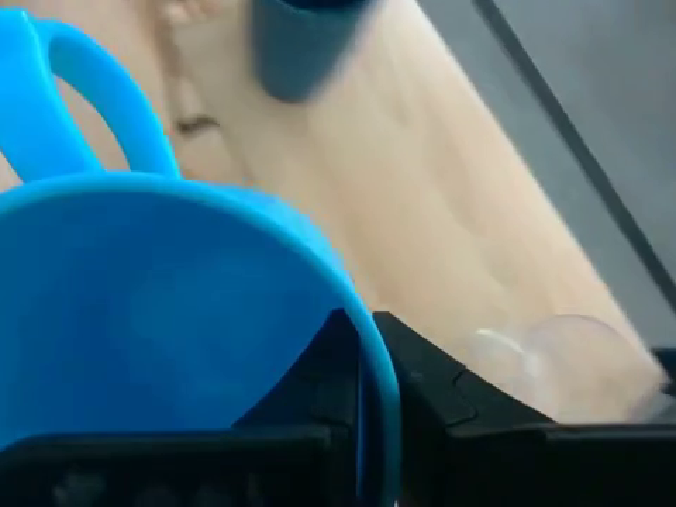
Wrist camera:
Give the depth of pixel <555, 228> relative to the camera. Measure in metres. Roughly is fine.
0.36 metres.
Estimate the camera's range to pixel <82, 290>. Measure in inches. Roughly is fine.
4 inches.
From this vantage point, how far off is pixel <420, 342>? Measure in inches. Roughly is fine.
3 inches.
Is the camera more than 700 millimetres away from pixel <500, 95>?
Yes.
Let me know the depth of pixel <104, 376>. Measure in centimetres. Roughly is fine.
12 centimetres.
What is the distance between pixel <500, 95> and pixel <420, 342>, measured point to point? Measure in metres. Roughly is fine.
1.76 metres.
